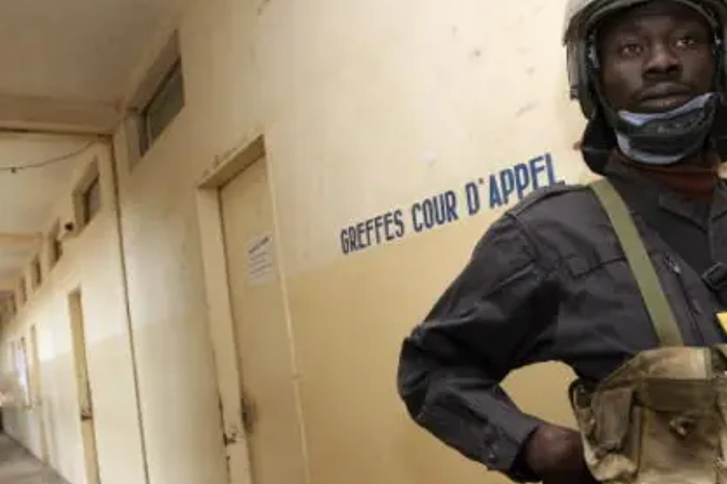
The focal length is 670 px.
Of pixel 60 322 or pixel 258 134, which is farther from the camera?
pixel 60 322

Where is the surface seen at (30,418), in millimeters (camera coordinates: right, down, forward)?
(-5159, 2758, 10454)

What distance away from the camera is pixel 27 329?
9.63 metres

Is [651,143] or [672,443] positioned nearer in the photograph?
[672,443]

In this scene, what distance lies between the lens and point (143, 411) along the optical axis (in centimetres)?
409

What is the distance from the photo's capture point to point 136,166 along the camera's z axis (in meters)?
3.82

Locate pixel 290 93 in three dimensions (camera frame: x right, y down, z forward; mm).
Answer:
(-235, -480, 2219)

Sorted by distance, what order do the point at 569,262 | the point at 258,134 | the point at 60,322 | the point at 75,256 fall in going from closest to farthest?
the point at 569,262
the point at 258,134
the point at 75,256
the point at 60,322

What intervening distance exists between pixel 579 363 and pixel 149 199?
10.3 ft

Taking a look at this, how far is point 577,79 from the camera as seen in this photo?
1.02 metres

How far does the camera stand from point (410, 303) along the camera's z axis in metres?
1.70

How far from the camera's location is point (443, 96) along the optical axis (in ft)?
5.21

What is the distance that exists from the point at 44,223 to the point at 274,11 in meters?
5.50

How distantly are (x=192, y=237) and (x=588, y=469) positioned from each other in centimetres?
250

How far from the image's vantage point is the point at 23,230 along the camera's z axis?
715cm

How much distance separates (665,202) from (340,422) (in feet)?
4.46

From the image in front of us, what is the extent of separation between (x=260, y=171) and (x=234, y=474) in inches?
52.8

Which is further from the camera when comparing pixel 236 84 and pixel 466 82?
pixel 236 84

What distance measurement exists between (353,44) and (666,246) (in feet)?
4.03

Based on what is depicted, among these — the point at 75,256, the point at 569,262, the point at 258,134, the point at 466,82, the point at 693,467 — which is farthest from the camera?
the point at 75,256

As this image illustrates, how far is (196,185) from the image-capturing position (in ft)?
9.73

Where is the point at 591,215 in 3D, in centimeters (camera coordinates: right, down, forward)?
(32, -4, 91)

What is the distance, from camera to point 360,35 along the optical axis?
1.86 m
